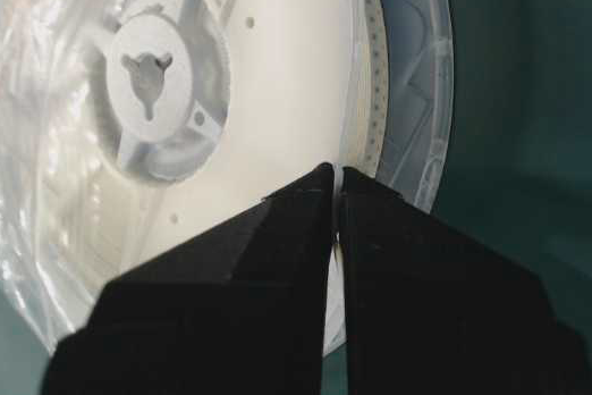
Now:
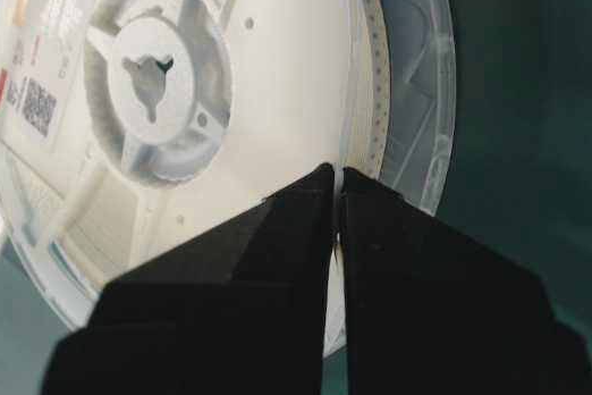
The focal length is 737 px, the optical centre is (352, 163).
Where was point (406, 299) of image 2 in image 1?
on the gripper
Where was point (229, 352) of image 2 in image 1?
on the gripper
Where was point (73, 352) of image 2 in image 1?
on the gripper
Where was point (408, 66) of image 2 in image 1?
moved
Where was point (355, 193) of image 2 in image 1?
on the gripper
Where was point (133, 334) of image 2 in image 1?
on the gripper
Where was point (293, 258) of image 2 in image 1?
on the gripper
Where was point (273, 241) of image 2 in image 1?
on the gripper
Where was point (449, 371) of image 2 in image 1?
on the gripper
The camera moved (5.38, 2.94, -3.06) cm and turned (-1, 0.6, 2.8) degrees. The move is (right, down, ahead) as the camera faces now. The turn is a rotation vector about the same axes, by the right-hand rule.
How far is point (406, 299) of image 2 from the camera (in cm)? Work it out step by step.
Match in image 1: it moves with the camera, so can't triangulate
Depth by eye ≈ 8.2 cm
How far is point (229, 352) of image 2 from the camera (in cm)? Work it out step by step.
Match in image 1: it moves with the camera, so can't triangulate
Depth by eye ≈ 8.1 cm
